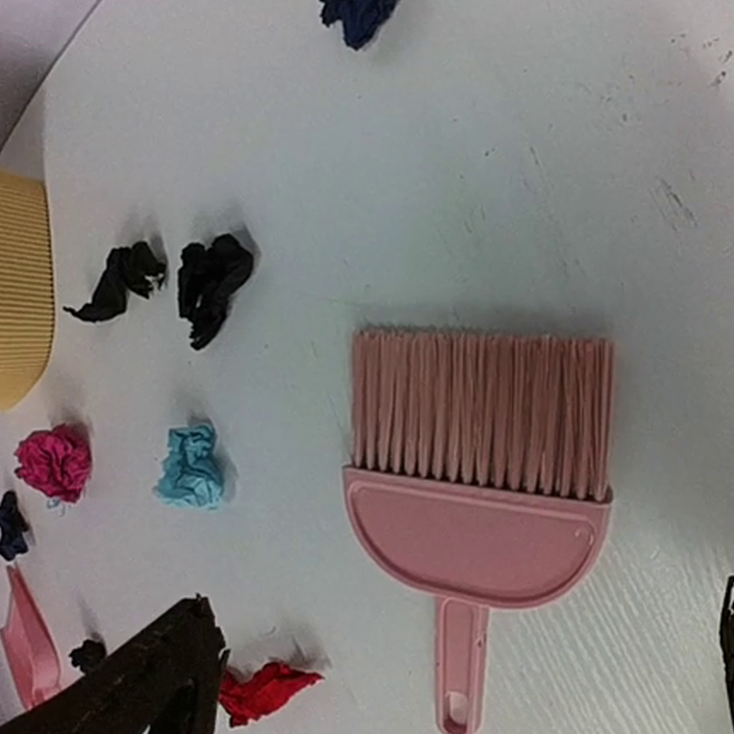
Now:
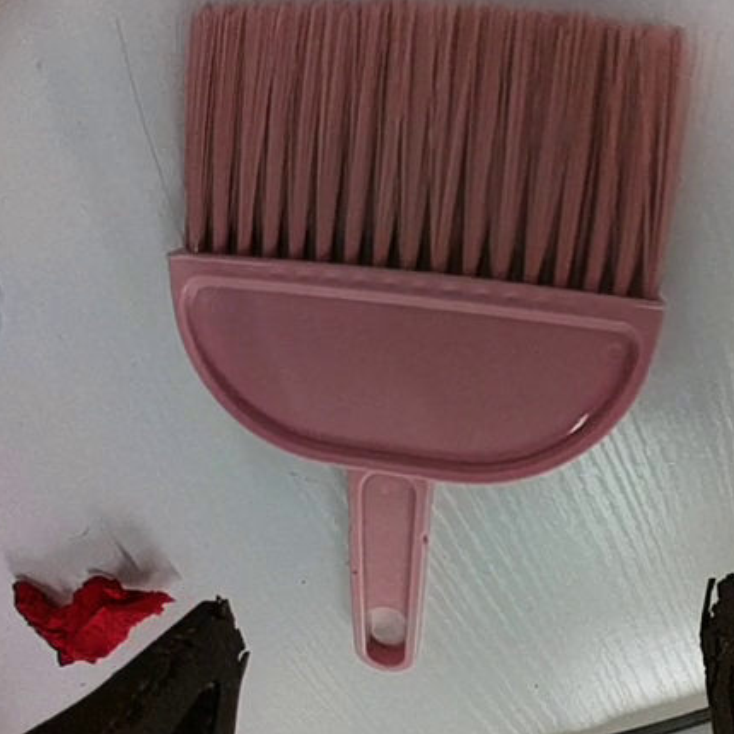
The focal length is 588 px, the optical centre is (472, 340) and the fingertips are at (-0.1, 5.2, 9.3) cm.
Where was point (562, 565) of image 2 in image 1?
[568, 675]
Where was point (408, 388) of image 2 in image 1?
[468, 550]
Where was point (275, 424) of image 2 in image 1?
[397, 567]
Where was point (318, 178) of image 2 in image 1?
[420, 432]
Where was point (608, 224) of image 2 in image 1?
[570, 458]
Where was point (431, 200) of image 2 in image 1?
[477, 445]
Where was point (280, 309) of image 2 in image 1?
[401, 502]
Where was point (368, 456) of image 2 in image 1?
[447, 589]
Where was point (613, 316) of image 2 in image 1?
[578, 512]
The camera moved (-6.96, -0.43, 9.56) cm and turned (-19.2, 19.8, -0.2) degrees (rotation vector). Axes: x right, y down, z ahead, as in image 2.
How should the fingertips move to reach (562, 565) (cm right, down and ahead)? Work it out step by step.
In image 1: (568, 675)
Lens distortion: noticeable, but triangulation still works here
Corrected for the turn = (568, 675) rotated by (19.2, -19.8, 0.2) degrees = (361, 448)
Shift in x = 361 − 562 = -201 px
Pixels from centre = 361 − 472 = -111 px
Depth = (focal length × move right − pixels from centre × move ahead) / shift = (588 × (-6.96) − (-111) × 9.56) / (-201) = (-4092.48 − (-1061.16)) / (-201) = -3031.32 / (-201) = 15.1 cm
Right of the camera ≈ 2.4 cm
Down from the camera ≈ 6.1 cm
Offset = (right, down, depth) − fingertips = (2.4, 6.1, 15.1) − (-0.1, 5.2, 9.3) = (2.5, 0.9, 5.8) cm
If I closed now, would that point be between the fingertips? no
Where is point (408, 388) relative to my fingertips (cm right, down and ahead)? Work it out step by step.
In image 1: (468, 550)
Lens distortion: small
Corrected for the turn = (468, 550) rotated by (19.2, -19.8, 0.2) degrees = (260, 349)
Shift in x = 260 − 408 = -148 px
Pixels from centre = 260 − 472 = -212 px
Depth = (focal length × move right − pixels from centre × move ahead) / shift = (588 × (-6.96) − (-212) × 9.56) / (-148) = (-4092.48 − (-2026.72)) / (-148) = -2065.76 / (-148) = 14.0 cm
Right of the camera = (x − centre x) × depth / focal length = (408 − 472) × 14.0 / 588 = -1.5 cm
Down from the camera = (y − centre y) × depth / focal length = (388 − 340) × 14.0 / 588 = 1.1 cm
Offset = (right, down, depth) − fingertips = (-1.5, 1.1, 14.0) − (-0.1, 5.2, 9.3) = (-1.4, -4.1, 4.7) cm
If I closed now, would that point be between the fingertips? no
